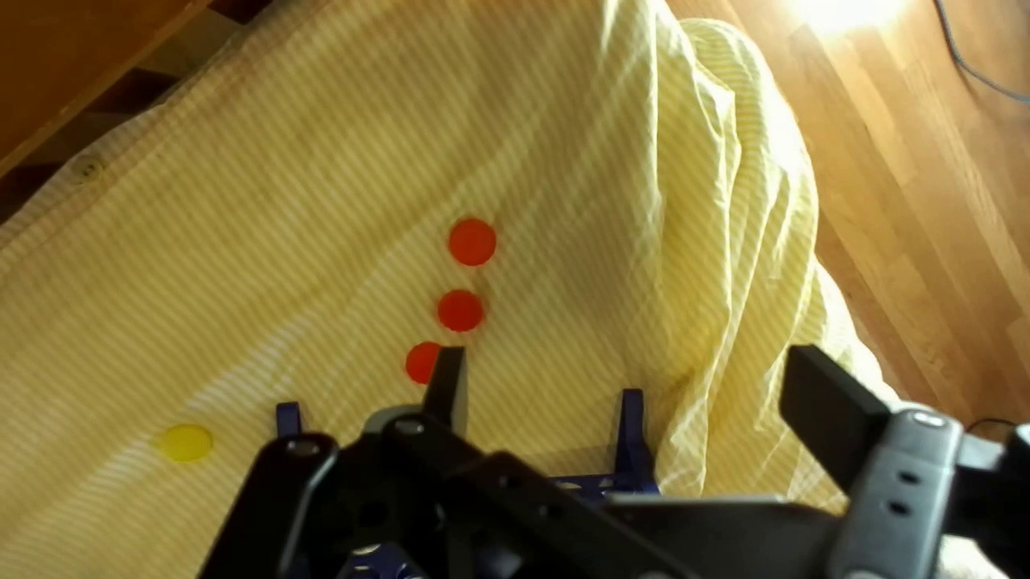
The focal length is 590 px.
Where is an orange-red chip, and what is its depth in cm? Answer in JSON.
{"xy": [473, 238], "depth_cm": 40.1}
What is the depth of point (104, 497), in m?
0.422
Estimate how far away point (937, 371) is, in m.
1.485
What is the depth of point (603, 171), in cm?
38.2
